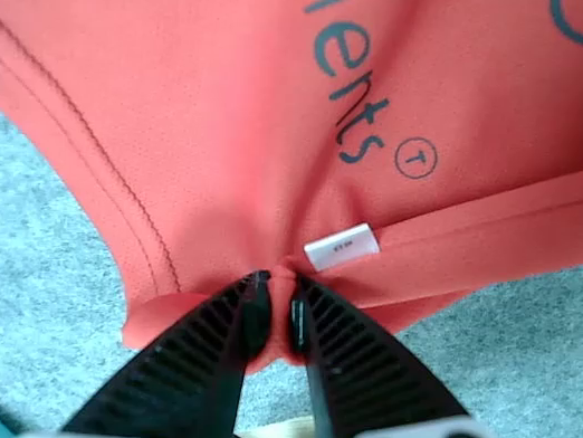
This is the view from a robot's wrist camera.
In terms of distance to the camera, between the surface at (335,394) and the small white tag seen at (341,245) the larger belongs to the small white tag seen at (341,245).
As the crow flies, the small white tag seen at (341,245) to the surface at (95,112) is seventy-six millimetres.
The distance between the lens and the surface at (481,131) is one hundred thirty-five millimetres.
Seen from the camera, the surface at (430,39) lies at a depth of one hundred twenty-four millimetres.
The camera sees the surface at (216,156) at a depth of one hundred forty-one millimetres.
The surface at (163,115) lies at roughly one hundred thirty-six millimetres from the camera.
